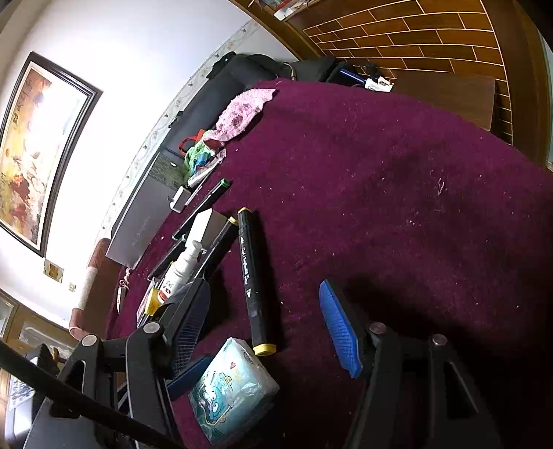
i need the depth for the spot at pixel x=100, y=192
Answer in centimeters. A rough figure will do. 148 centimeters
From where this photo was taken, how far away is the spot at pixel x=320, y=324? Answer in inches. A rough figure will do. 5 inches
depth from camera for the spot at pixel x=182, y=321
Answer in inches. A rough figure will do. 3 inches
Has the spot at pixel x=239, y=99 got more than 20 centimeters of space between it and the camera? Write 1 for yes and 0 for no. 1
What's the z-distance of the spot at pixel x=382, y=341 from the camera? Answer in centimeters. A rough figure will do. 7 centimeters
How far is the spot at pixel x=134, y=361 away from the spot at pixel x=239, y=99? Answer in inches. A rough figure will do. 18 inches
